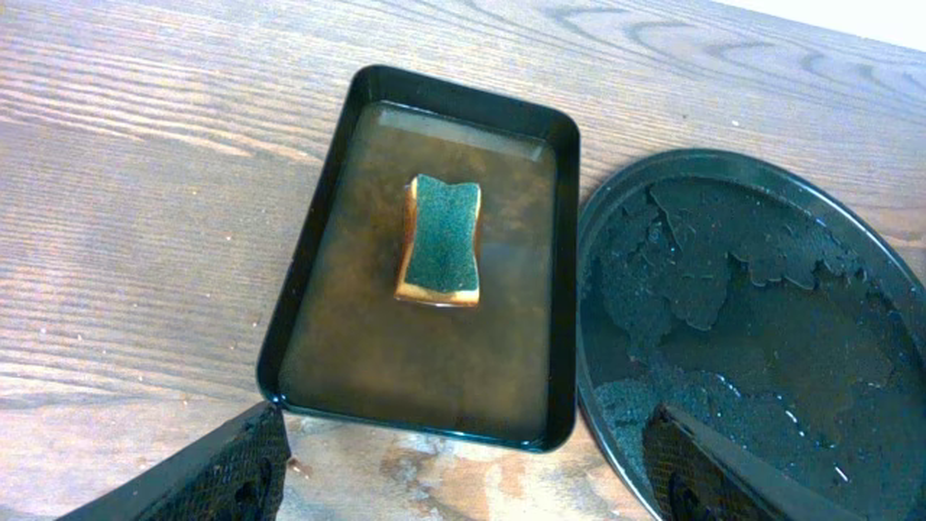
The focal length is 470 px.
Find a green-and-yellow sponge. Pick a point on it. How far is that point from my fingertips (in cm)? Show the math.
Where the fingertips would meet: pixel (463, 428), depth ≈ 9.5 cm
Green-and-yellow sponge: pixel (444, 240), depth ≈ 32.5 cm
Ahead = object depth - fingertip depth = 32.5 - 9.5 = 23.0 cm
Right of the fingertips ≈ -1.5 cm
Down from the fingertips ≈ -4.8 cm
Total distance = √(ahead² + right² + down²) = √(23.0² + (-1.5)² + (-4.8)²) = 23.5 cm
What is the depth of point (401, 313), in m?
0.325
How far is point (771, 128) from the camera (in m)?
0.505
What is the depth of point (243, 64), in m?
0.393
